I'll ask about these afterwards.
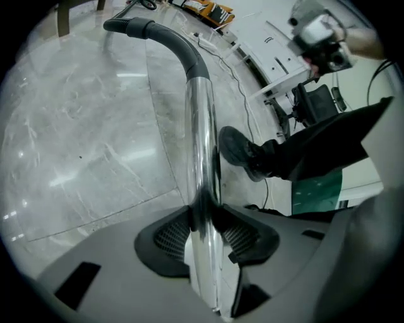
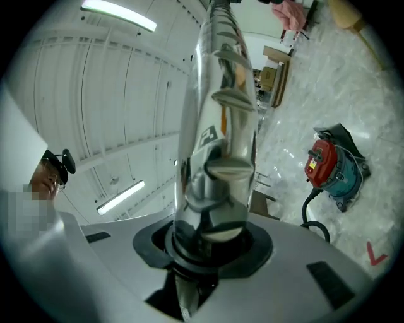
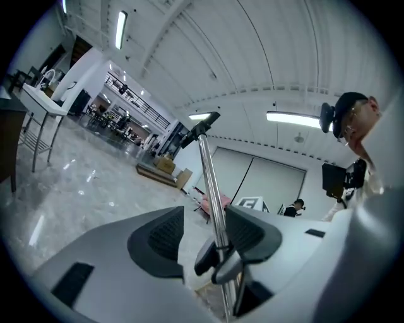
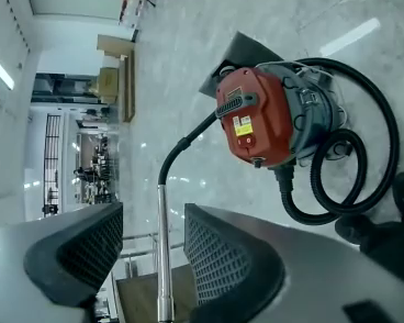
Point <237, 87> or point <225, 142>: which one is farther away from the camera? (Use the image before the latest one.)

Between point <237, 87> and point <225, 142>, the more distant from the lens is point <225, 142>.

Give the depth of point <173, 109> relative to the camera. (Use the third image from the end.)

Looking through the camera, point <173, 109> is about 238.1 cm away.

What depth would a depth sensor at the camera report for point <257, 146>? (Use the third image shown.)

The distance between the lens and point <257, 146> is 293.7 cm.

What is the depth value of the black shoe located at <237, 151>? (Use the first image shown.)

The camera sees the black shoe located at <237, 151> at a depth of 25.8 cm.

